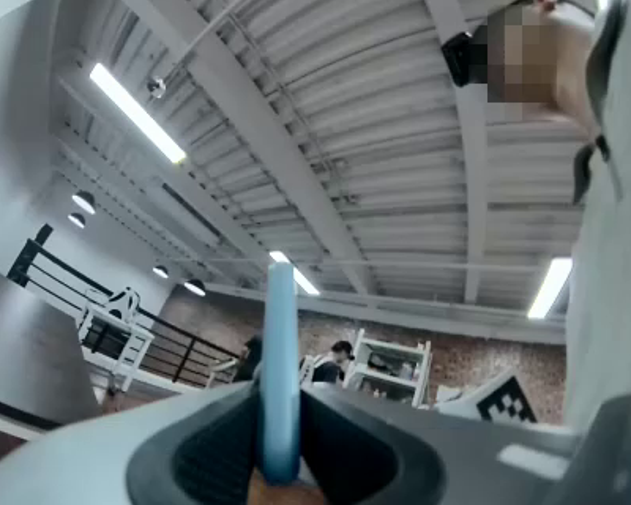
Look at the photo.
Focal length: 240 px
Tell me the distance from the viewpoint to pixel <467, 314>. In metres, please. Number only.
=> 3.338
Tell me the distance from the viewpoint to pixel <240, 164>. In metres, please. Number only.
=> 2.618
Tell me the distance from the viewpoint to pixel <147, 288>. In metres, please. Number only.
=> 4.755
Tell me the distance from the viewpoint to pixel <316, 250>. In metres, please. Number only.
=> 3.749
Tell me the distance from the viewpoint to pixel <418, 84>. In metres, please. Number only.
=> 1.459
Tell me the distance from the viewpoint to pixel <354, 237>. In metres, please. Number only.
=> 3.241
